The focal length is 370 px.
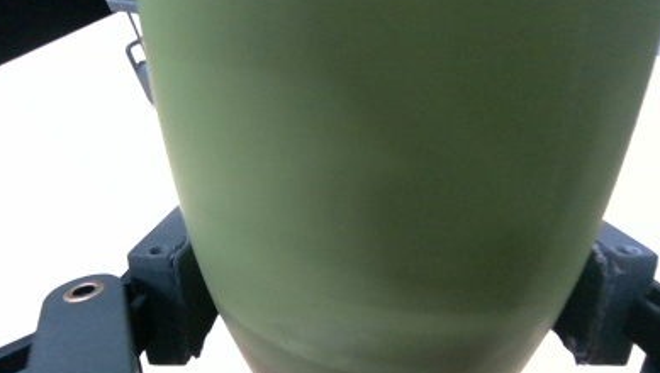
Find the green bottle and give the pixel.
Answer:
[404, 173]

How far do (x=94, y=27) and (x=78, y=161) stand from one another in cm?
36.2

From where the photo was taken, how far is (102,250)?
260 mm

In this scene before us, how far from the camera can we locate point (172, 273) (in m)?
0.070

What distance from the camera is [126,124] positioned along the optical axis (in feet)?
1.212

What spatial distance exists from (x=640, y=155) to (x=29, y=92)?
62.2cm

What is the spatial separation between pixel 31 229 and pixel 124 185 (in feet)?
0.225

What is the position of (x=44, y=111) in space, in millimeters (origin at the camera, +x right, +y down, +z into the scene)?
(-308, -82, 404)

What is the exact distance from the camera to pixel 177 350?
0.250 feet

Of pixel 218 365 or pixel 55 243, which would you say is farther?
pixel 55 243

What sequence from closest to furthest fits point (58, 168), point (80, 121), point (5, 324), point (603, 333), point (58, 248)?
point (603, 333) < point (5, 324) < point (58, 248) < point (58, 168) < point (80, 121)

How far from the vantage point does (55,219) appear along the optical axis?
11.20 inches

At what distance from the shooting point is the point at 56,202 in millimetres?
299

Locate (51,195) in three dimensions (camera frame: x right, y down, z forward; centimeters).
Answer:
(-22.6, 0.8, 30.5)

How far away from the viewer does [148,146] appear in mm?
340

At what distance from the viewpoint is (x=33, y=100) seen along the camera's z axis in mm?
423

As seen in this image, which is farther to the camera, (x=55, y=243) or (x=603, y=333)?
(x=55, y=243)

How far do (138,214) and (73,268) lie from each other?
2.08 inches
